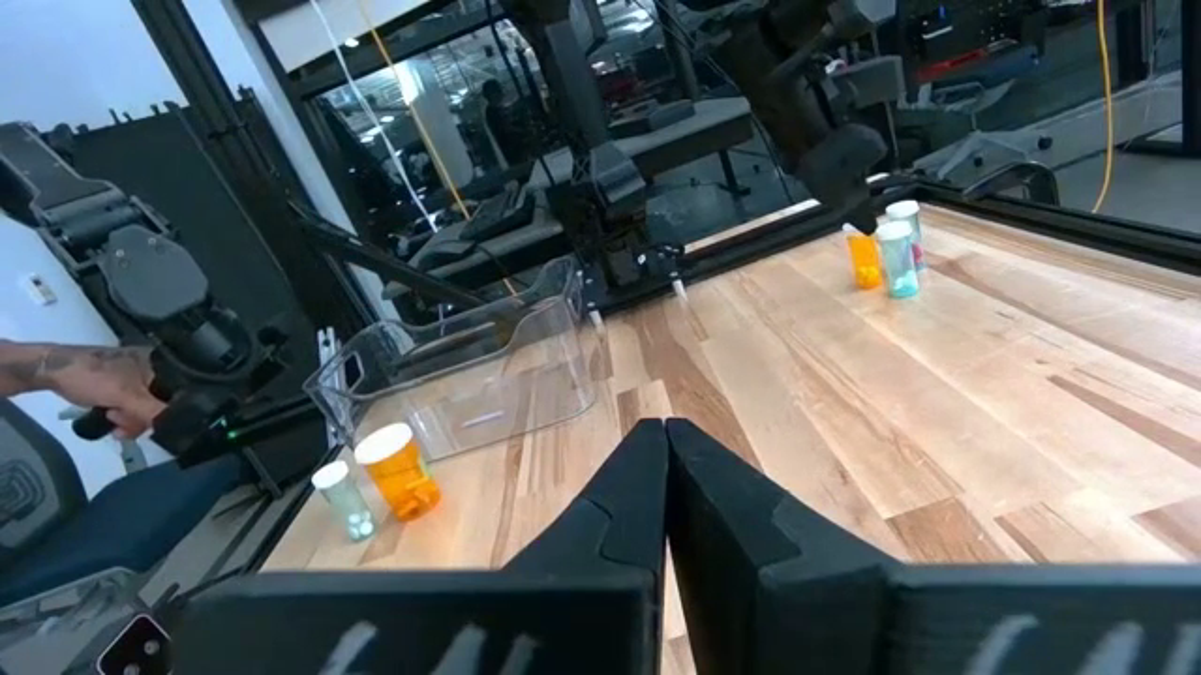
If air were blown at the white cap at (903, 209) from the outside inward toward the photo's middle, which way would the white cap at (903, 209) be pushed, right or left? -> Left.
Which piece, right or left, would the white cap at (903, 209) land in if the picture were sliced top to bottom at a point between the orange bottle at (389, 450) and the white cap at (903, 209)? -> Right.
